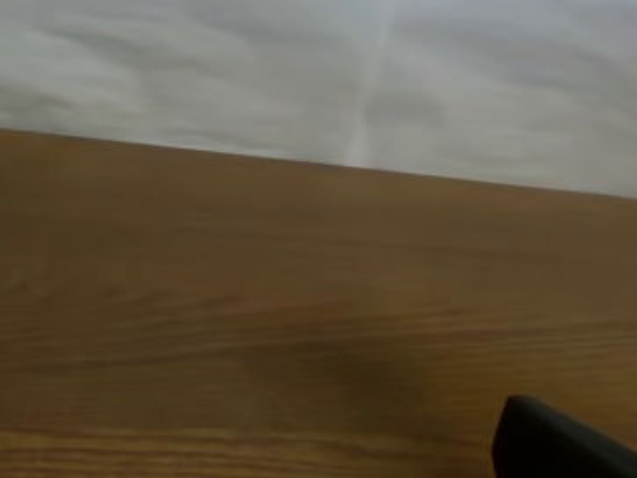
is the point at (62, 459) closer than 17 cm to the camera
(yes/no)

no

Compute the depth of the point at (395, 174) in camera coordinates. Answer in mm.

about 707 mm

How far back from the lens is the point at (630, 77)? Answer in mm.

about 725 mm

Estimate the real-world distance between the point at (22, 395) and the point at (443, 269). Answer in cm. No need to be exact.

about 37 cm

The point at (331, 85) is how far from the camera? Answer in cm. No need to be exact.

about 63 cm

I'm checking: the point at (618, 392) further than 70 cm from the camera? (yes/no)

no

